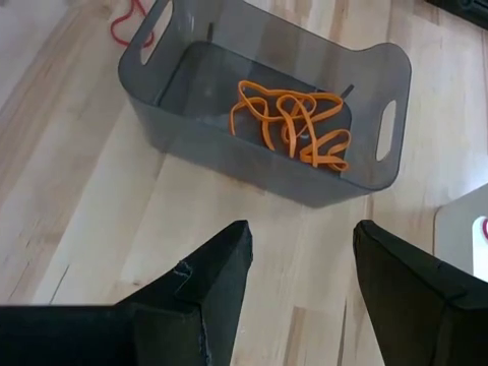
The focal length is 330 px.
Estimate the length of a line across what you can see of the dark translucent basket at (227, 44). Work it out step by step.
True size ≈ 19.6 cm
Edge pixels: (121, 57), (402, 140)
Size in the image = sqrt((402 - 121)^2 + (140 - 57)^2) = 293 px
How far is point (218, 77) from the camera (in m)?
0.306
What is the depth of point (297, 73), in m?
0.328
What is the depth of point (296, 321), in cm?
25.7
